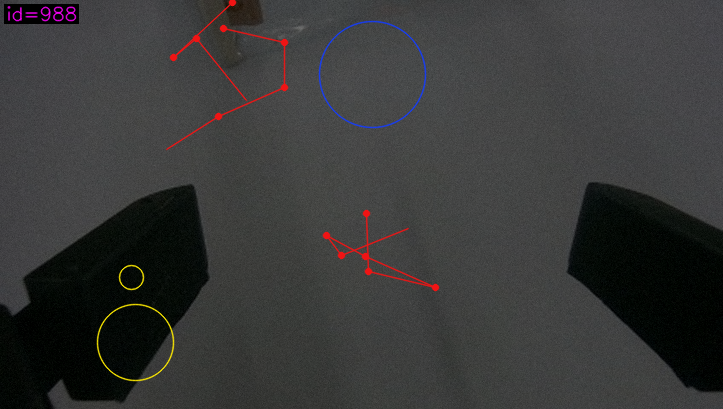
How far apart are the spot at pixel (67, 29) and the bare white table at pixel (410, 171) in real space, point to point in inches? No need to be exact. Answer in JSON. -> {"result_in": 9}
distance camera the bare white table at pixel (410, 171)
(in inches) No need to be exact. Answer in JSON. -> {"result_in": 8}
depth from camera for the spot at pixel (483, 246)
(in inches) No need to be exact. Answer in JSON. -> {"result_in": 8}
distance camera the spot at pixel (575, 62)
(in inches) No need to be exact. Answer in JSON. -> {"result_in": 9}
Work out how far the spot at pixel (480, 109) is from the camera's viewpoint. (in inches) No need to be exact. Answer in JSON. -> {"result_in": 8}
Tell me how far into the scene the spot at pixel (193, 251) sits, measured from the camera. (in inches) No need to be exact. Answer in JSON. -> {"result_in": 3}
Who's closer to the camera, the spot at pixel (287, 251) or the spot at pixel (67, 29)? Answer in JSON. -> {"result": "spot at pixel (287, 251)"}
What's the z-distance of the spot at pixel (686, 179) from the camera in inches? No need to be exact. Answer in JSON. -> {"result_in": 8}
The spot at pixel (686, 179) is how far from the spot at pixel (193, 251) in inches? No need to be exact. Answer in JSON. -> {"result_in": 10}
